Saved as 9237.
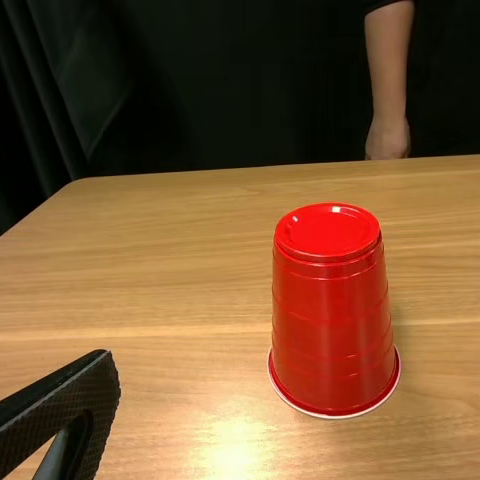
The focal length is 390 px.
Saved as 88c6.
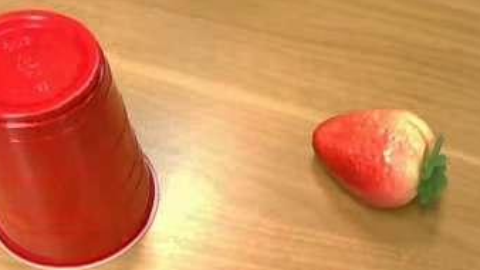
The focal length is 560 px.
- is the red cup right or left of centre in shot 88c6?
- Left.
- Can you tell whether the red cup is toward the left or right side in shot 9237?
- Right.
